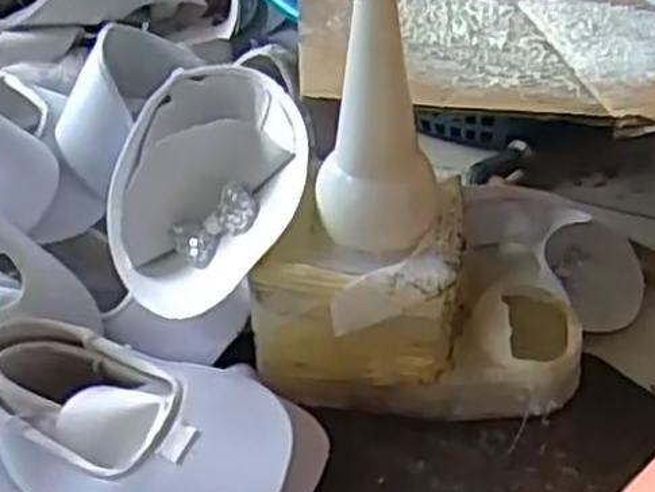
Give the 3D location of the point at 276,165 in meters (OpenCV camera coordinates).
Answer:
(-0.030, -0.047, 0.535)

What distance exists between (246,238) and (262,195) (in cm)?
3.0

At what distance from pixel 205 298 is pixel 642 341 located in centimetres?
31.1

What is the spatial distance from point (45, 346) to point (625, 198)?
0.477 meters

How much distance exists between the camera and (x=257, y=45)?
0.633 meters

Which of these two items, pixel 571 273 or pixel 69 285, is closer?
pixel 69 285

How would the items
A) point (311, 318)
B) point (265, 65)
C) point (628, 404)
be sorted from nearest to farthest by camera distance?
point (311, 318) → point (628, 404) → point (265, 65)

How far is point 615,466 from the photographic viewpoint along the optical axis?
0.533m

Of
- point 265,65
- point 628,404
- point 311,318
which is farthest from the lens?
point 265,65

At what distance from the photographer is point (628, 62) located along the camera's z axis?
2.109 feet

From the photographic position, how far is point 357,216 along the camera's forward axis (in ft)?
1.613

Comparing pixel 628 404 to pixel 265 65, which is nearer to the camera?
pixel 628 404

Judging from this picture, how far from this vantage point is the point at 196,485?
18.78 inches

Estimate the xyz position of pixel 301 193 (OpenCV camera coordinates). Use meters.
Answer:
(-0.015, -0.031, 0.531)

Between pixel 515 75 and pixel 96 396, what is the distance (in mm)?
341

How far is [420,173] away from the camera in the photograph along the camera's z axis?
1.634 ft

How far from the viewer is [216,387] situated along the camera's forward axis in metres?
0.515

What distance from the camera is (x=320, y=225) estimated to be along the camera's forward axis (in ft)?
1.691

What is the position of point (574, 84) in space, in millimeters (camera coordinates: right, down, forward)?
(169, -111, 602)

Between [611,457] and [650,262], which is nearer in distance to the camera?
[611,457]

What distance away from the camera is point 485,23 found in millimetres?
722

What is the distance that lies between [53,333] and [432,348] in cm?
21.8

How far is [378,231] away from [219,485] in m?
0.159
